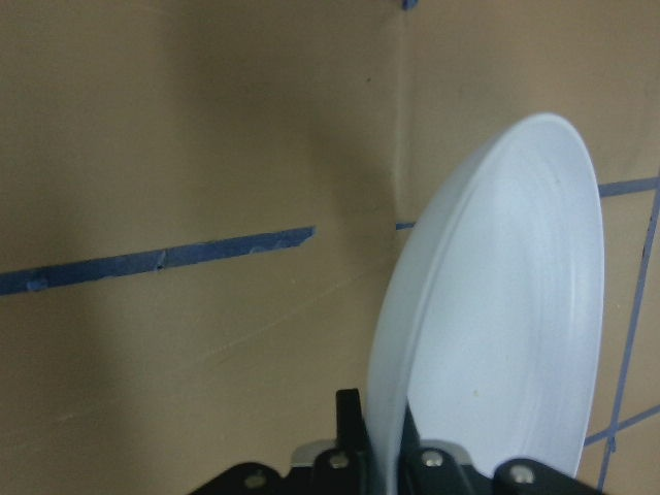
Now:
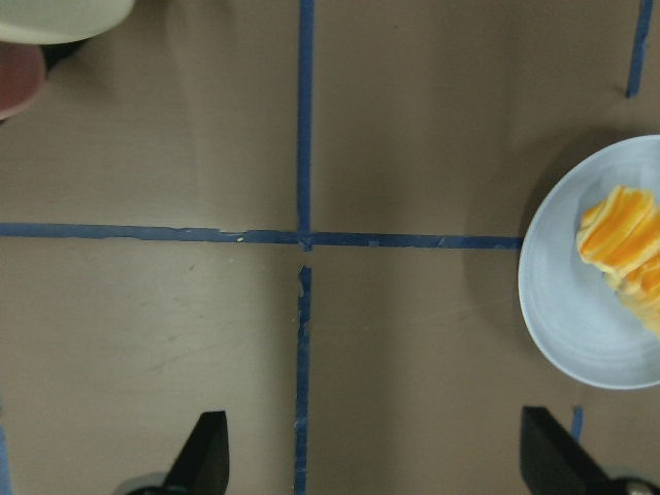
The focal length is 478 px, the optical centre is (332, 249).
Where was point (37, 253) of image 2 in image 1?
out of view
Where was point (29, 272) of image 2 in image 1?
out of view
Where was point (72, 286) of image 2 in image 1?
out of view
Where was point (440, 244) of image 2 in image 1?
[161, 264]
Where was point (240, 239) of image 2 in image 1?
out of view
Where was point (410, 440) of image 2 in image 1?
out of view
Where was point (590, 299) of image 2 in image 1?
hidden
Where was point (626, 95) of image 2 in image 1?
[401, 5]
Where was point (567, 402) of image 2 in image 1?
hidden
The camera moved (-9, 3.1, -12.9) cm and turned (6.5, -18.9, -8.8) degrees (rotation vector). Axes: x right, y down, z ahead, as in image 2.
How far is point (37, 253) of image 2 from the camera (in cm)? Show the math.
Match in image 1: out of view, so can't triangulate
Depth ≈ 34.9 cm
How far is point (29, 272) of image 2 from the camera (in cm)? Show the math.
Match in image 1: out of view, so can't triangulate
Depth ≈ 35.2 cm
